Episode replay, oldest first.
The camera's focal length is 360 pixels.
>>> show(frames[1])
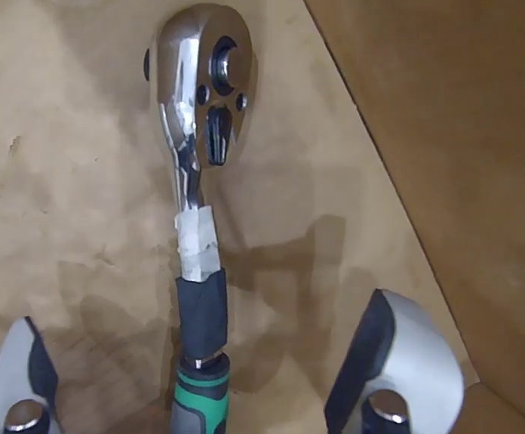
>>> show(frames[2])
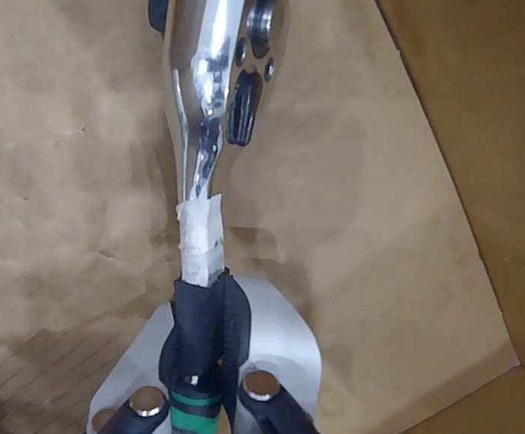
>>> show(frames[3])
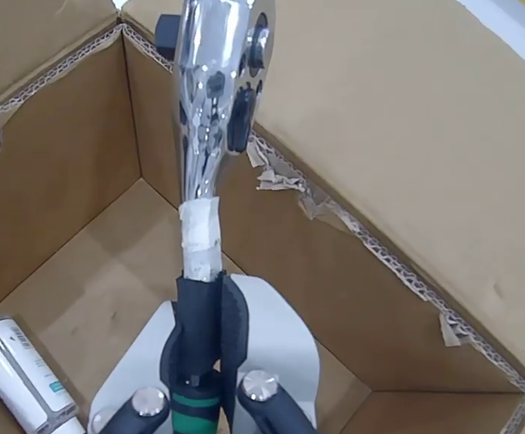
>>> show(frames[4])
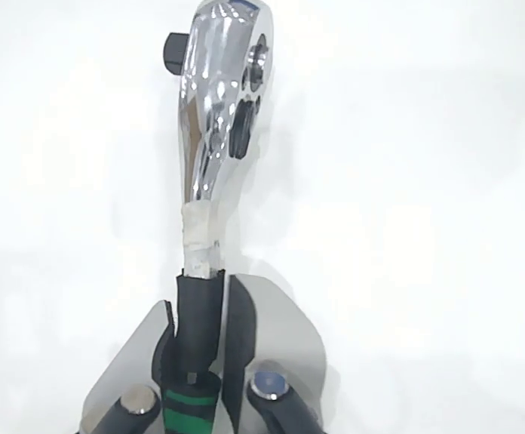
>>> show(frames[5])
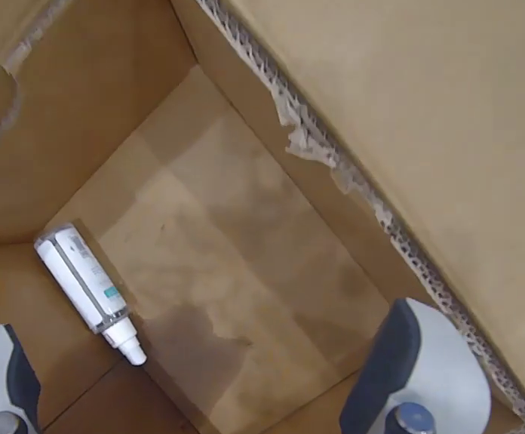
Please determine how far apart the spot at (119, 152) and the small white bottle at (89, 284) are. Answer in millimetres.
Roughly 119 mm.

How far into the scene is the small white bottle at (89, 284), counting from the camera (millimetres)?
Somewhere near 289 mm.

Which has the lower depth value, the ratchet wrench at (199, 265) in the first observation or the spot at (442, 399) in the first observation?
The nearer one is the spot at (442, 399) in the first observation.

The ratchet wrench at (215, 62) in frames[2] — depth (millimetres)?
81 mm or so.

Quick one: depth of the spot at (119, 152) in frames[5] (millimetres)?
That's 321 mm.

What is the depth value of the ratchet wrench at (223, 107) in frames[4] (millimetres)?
Depth: 104 mm.

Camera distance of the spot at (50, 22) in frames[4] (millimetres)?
146 mm or so.

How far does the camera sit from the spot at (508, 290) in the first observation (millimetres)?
The spot at (508, 290) in the first observation sits about 124 mm away.

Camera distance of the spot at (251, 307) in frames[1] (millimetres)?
It's roughly 158 mm from the lens.

